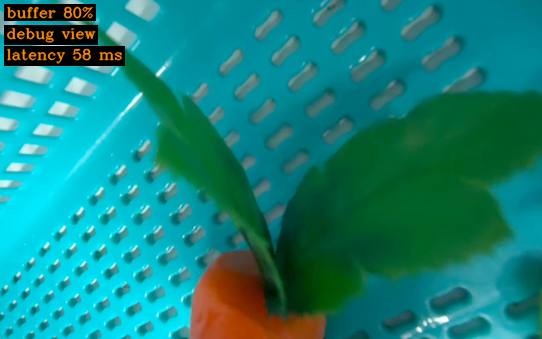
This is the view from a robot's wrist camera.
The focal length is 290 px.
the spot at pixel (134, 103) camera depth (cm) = 10.9
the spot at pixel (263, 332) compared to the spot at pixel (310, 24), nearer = spot at pixel (263, 332)
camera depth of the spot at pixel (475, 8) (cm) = 7.8
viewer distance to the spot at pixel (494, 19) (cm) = 7.8
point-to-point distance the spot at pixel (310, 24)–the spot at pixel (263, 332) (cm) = 7.8
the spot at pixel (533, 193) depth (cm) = 8.1
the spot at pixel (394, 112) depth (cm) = 8.7
